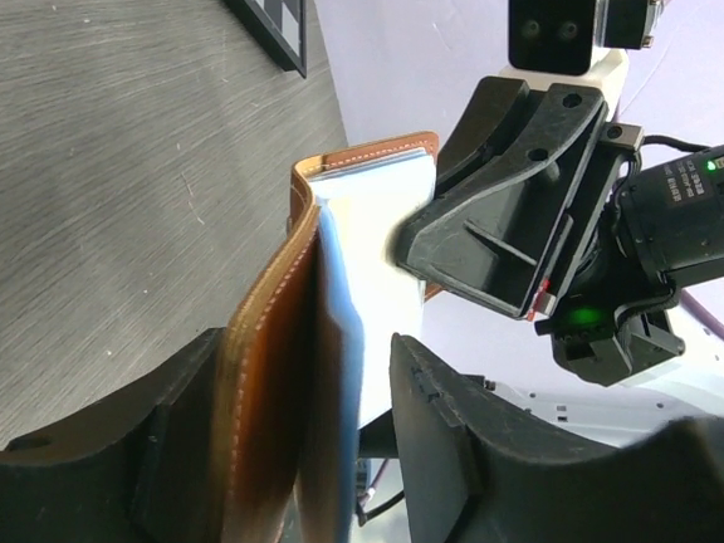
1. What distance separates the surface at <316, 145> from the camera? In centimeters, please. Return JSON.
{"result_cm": 59.4}
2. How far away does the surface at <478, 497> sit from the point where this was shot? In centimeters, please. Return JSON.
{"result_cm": 6.6}
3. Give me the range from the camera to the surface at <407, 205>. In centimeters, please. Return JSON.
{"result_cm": 18.5}
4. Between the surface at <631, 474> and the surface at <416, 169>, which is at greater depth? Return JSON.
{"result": "surface at <416, 169>"}
